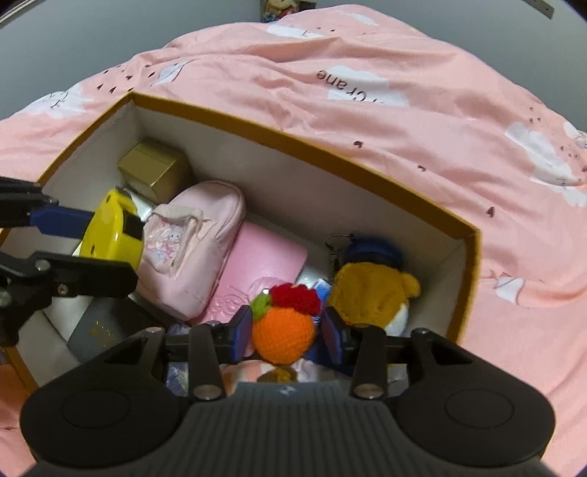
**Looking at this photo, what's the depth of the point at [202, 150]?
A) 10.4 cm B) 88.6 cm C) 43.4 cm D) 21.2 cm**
D)

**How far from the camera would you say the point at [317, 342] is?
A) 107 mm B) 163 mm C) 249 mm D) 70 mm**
B)

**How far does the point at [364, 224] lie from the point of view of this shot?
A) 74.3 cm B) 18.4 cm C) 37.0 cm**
B)

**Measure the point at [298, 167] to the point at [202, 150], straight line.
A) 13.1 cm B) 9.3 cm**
B)

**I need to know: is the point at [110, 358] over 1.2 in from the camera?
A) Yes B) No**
A)

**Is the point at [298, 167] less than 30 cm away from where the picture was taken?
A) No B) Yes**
B)

